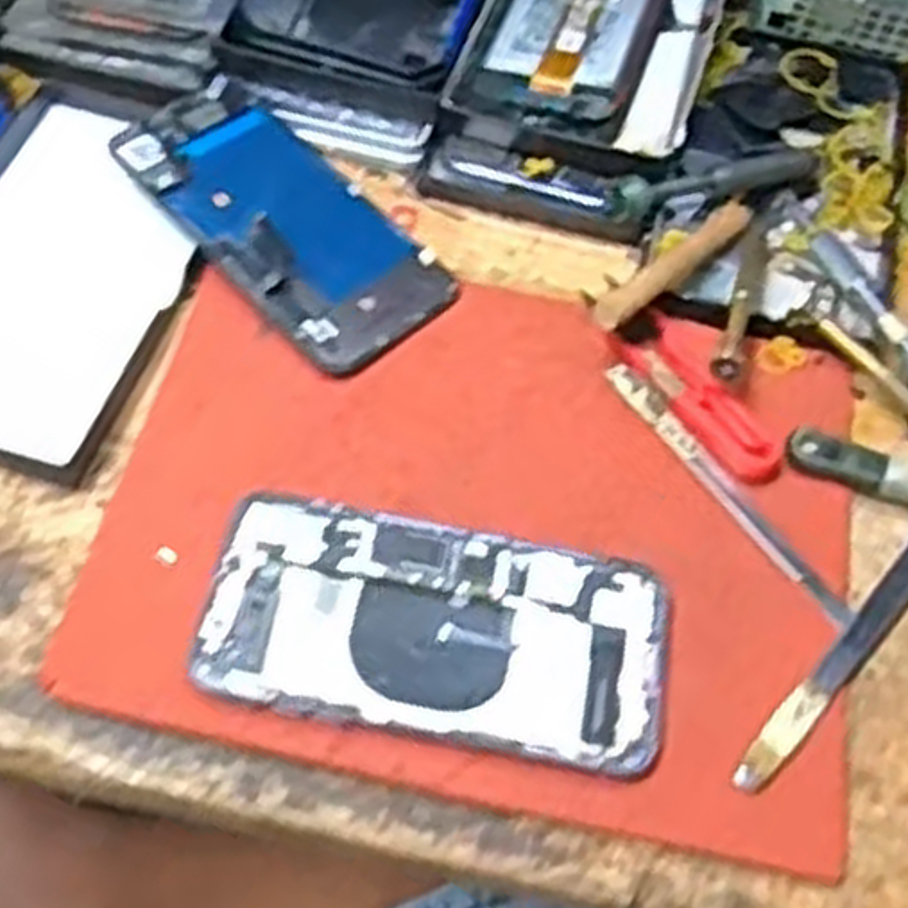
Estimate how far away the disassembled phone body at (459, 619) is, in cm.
44.5
